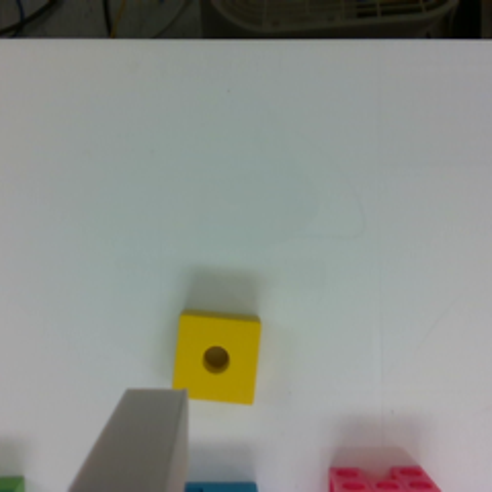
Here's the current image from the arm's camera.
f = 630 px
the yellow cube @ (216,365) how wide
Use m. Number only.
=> 0.047
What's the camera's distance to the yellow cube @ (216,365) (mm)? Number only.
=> 383
